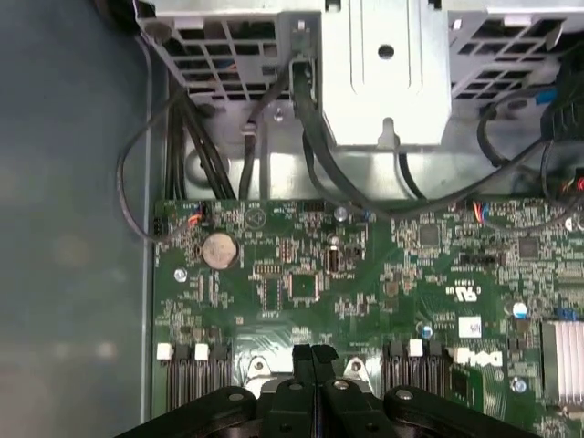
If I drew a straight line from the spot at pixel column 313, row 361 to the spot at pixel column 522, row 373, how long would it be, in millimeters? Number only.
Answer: 146
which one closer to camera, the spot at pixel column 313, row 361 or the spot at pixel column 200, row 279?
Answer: spot at pixel column 313, row 361
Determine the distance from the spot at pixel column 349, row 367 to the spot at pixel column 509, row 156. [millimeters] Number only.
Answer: 165
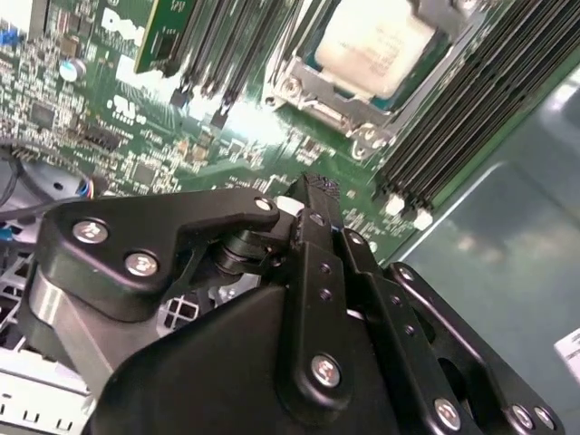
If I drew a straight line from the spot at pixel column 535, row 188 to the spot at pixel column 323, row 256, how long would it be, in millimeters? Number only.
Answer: 127
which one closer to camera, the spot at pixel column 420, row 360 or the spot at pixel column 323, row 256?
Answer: spot at pixel column 420, row 360
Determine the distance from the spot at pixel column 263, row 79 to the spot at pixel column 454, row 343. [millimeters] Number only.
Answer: 141
